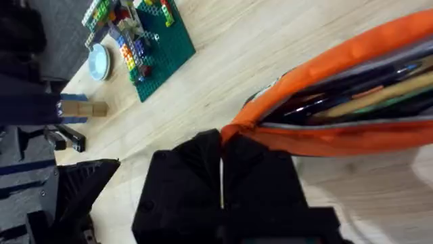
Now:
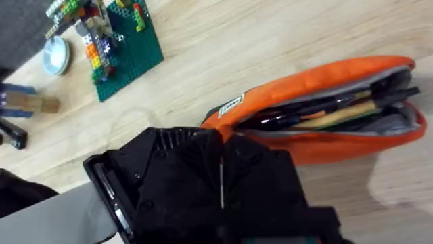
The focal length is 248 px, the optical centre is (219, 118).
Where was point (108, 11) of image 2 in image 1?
[138, 11]
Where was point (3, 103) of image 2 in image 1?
[60, 112]
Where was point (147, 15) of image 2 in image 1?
[174, 8]
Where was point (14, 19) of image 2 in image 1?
[69, 35]
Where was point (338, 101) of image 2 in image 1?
[399, 71]
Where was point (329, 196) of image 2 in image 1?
[396, 186]
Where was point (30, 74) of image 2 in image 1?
[81, 82]
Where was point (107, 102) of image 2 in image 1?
[147, 101]
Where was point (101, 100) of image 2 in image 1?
[142, 100]
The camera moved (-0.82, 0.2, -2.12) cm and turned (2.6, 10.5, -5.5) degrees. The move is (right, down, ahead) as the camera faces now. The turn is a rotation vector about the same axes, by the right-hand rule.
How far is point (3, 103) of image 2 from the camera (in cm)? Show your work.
Match in image 1: (60, 112)
Lens distortion: small
With the camera's turn undone = (60, 112) rotated by (-2.6, -10.5, 5.5) degrees = (-12, 103)
Disparity in x = -12 − 3 = -15 px
Pixels from centre = -12 − 219 = -231 px
Depth = (focal length × move right − pixels from centre × move ahead) / disparity = (248 × (-0.82) − (-231) × (-2.12)) / (-15) = (-203.36 − 489.72) / (-15) = -693.08 / (-15) = 46.2 cm
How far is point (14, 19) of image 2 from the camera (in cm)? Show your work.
Match in image 1: (69, 35)
Lens distortion: small
With the camera's turn undone = (69, 35) rotated by (-2.6, -10.5, 5.5) degrees = (12, 19)
Disparity in x = 12 − 14 = -2 px, too small to triangulate
Estimated depth ≈ 256.9 cm
